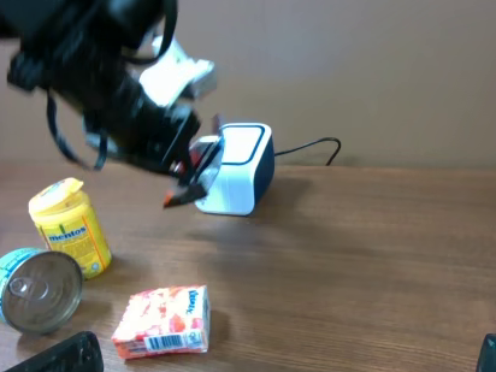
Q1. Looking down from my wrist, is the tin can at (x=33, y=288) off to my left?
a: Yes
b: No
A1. a: Yes

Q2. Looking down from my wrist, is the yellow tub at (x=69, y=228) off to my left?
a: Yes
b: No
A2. a: Yes

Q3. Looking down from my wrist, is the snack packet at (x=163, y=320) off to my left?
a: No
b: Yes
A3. b: Yes

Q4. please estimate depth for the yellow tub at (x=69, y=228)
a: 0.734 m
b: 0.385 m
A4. b: 0.385 m

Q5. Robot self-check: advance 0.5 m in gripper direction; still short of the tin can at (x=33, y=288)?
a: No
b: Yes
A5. a: No

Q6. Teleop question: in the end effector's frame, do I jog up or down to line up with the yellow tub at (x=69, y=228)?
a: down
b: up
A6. a: down

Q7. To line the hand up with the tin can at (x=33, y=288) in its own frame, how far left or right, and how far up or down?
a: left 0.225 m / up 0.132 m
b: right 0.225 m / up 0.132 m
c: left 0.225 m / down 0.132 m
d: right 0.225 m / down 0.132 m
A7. c: left 0.225 m / down 0.132 m

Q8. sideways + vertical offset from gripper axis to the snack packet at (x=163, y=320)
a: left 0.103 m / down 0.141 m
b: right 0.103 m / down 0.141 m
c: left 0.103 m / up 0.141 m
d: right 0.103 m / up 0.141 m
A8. a: left 0.103 m / down 0.141 m

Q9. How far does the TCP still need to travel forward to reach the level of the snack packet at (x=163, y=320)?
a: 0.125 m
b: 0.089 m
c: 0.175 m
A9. c: 0.175 m

